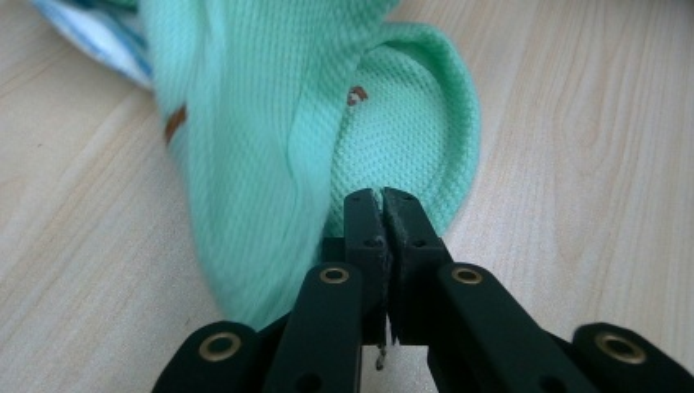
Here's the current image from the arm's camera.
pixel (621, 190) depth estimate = 0.137 m
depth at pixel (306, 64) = 0.102 m
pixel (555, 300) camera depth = 0.117 m
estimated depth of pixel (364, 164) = 0.103 m
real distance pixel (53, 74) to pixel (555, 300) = 0.186 m
